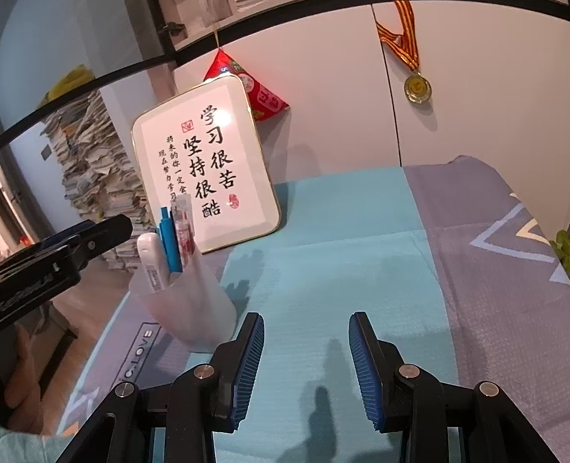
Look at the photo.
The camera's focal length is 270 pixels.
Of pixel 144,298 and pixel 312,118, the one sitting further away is pixel 312,118.
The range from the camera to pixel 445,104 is 466 mm.
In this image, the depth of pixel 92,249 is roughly 135 mm.
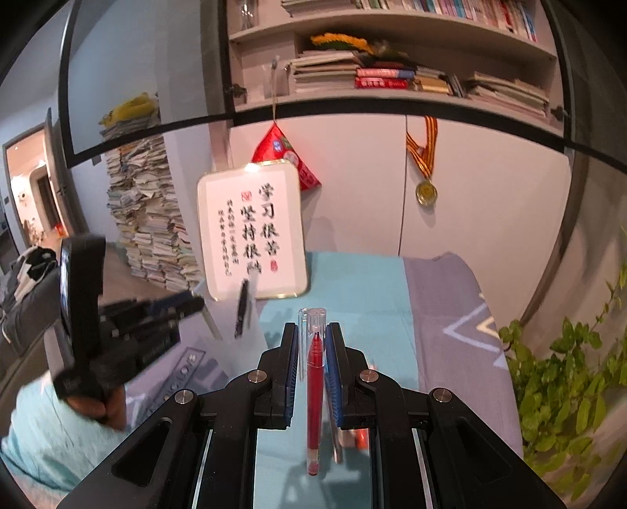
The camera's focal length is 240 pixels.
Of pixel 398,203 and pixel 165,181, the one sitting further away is pixel 165,181.
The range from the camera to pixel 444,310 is 366 mm.
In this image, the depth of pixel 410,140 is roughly 497 mm.
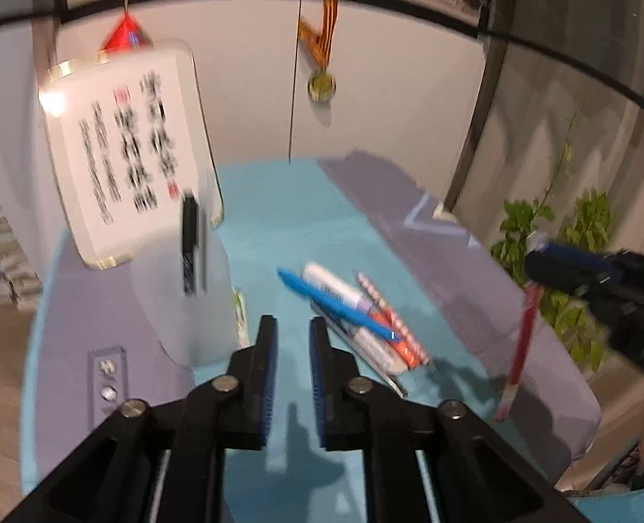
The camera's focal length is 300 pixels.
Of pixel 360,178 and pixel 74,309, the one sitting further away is pixel 360,178.
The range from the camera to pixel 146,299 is 164 mm.
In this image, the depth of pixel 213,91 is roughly 520 mm.
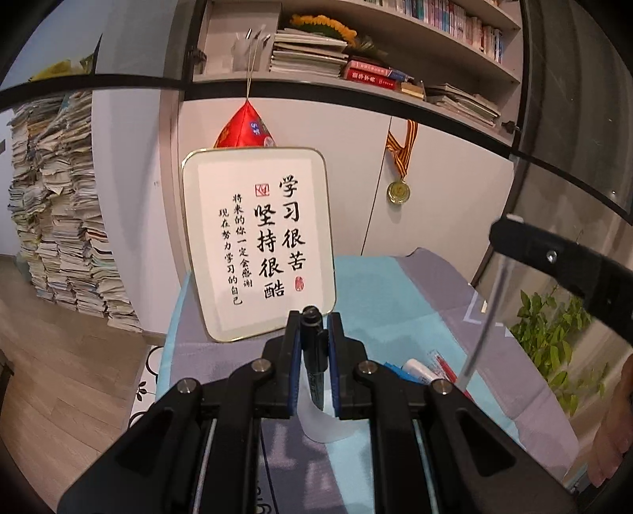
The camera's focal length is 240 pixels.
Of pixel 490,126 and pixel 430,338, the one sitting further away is pixel 490,126.
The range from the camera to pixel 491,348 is 320 mm.
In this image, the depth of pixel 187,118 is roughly 444 mm.
